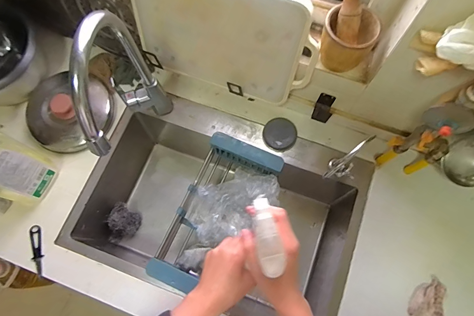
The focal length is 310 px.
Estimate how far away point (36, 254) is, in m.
0.700
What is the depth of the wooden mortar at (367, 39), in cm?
60.7
